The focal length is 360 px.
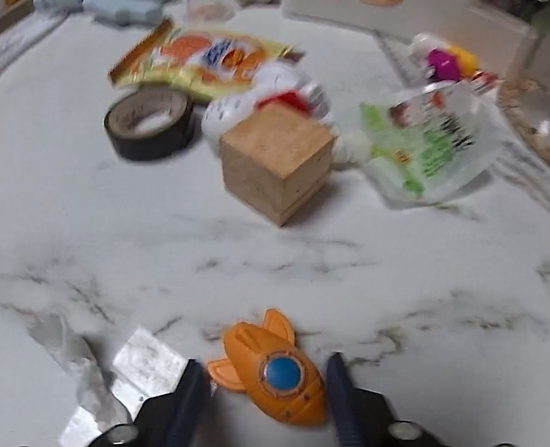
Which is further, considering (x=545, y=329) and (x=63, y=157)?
(x=63, y=157)

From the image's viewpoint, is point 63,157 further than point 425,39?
No

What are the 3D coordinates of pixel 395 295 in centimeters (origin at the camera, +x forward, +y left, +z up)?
(14.0, -5.1, -2.9)

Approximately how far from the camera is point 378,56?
0.832ft

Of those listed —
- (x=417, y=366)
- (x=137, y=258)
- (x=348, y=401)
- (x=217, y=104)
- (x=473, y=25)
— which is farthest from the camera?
(x=473, y=25)

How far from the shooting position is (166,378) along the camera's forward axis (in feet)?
0.385

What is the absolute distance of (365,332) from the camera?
131 millimetres

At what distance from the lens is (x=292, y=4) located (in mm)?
276

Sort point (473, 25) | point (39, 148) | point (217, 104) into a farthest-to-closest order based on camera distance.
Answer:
1. point (473, 25)
2. point (39, 148)
3. point (217, 104)

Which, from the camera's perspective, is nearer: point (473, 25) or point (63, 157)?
point (63, 157)

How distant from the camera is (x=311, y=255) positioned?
149 millimetres

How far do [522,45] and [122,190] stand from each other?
0.334 m

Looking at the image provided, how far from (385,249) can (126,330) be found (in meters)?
0.115

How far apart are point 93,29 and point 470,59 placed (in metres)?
0.346

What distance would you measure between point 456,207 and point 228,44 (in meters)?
0.175

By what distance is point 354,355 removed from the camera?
0.412 ft

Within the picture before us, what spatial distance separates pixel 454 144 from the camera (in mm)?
168

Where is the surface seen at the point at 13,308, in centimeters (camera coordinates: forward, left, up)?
(12.8, 12.1, -3.4)

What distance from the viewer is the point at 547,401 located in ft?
0.371

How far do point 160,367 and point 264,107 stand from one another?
0.116 m

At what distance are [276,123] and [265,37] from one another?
16.0 centimetres

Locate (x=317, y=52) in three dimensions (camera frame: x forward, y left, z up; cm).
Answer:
(24.9, -3.2, 13.3)

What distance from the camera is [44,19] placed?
1.041 feet
